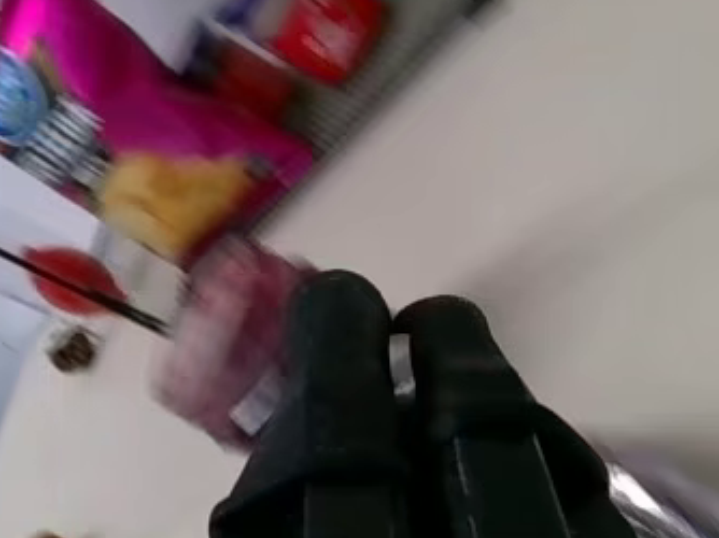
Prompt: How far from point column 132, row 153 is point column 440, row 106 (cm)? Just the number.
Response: 18.0

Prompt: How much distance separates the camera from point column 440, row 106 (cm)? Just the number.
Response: 38.3

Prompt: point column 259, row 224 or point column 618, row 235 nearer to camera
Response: point column 618, row 235

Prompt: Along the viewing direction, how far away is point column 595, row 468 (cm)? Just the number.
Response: 7.2

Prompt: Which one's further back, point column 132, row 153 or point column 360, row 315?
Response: point column 132, row 153

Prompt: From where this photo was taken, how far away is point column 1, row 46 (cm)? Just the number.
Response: 45.0

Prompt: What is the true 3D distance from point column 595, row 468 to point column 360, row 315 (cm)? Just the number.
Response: 3.0

